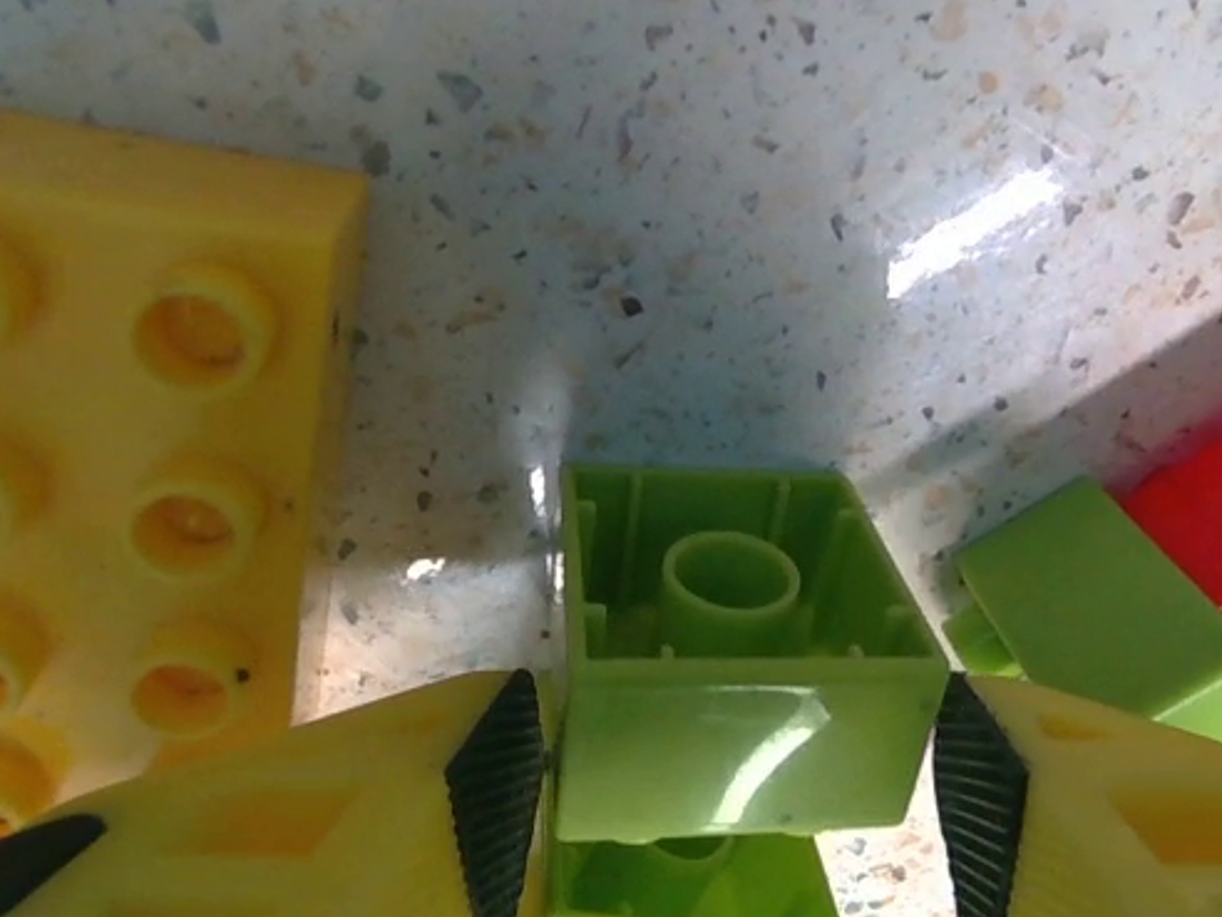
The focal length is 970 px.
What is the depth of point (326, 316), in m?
0.072
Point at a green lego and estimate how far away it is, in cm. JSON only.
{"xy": [756, 667], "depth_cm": 8.1}
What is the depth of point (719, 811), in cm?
8.5
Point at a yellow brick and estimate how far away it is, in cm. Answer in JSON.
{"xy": [142, 299], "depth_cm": 6.8}
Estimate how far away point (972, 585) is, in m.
0.111
